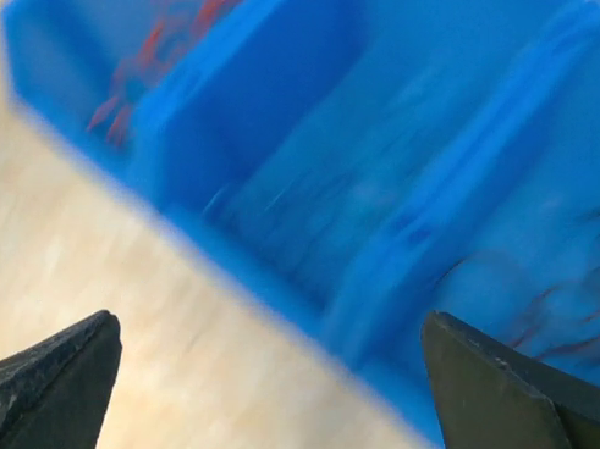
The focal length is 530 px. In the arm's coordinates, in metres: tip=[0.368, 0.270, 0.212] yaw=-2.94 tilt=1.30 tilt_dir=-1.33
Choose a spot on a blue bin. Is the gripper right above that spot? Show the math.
Blue bin: at (396, 128)
Where the gripper would land: (327, 412)
Error right in the picture ≈ 0.059 m
Error up in the picture ≈ 0.198 m
Picture right, in the arm's axes = (cos(yaw), sin(yaw)) = (cos(-2.94), sin(-2.94)) = (-0.980, -0.200)
Picture up, in the arm's axes = (-sin(yaw), cos(yaw)) = (0.200, -0.980)
Move = error right × picture right + error up × picture up = 0.059 × (-0.980, -0.200) + 0.198 × (0.200, -0.980) = (-0.018, -0.206) m
Goal = tip + move = (0.368, 0.270) + (-0.018, -0.206) = (0.350, 0.064) m
Distance to move = √((-0.018)² + (-0.206)²) = 0.207 m
Lined up (within 0.02 m)? 0.207 ≥ 0.02, so no
